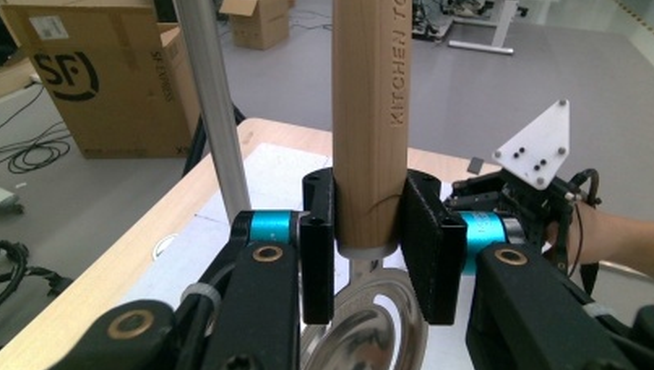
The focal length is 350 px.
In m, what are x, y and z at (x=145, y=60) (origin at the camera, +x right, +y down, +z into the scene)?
(-0.671, -0.459, 1.305)

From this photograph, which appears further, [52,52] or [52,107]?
[52,107]

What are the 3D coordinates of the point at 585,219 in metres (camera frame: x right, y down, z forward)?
(0.248, 0.034, 0.331)

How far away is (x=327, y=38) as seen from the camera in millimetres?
2862

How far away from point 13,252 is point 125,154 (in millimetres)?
628

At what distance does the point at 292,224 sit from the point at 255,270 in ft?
0.068

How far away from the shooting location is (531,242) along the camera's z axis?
0.317 meters

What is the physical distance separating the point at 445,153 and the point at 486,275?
1708 millimetres

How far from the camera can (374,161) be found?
0.095 m

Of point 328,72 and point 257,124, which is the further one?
point 328,72

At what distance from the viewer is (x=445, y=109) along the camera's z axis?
2.006 metres

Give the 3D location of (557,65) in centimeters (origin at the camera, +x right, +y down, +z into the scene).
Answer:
(172.1, -89.1, 256.6)

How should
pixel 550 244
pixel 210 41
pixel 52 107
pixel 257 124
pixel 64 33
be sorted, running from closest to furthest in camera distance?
pixel 210 41 < pixel 550 244 < pixel 257 124 < pixel 64 33 < pixel 52 107

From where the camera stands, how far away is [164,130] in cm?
151.1

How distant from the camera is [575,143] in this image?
5.829 ft

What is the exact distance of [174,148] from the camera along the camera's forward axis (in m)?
1.573

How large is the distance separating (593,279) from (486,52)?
9.056 ft

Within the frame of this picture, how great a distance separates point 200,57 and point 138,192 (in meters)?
1.423

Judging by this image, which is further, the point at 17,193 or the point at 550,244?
the point at 17,193

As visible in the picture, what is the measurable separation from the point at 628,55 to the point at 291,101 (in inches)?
110.12

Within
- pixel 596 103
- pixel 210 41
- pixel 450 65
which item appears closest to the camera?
pixel 210 41

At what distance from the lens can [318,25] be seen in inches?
123.21

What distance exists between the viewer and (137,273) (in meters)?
0.442
